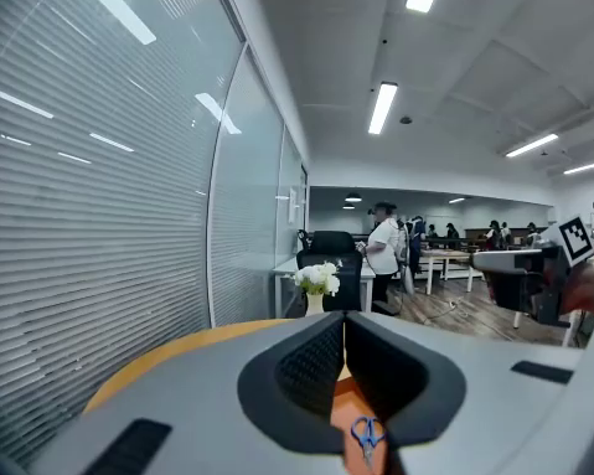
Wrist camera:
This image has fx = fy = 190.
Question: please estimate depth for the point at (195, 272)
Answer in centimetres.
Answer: About 86.5 cm.

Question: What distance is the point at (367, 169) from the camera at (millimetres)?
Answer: I'd estimate 3750 mm.

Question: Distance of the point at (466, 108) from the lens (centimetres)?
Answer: I'd estimate 224.2 cm.

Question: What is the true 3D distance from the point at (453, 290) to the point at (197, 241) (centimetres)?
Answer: About 401.2 cm, straight-line.

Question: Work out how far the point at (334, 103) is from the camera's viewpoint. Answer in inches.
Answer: Close to 117.6 in.

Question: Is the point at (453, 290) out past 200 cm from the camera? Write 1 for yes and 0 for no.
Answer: 1

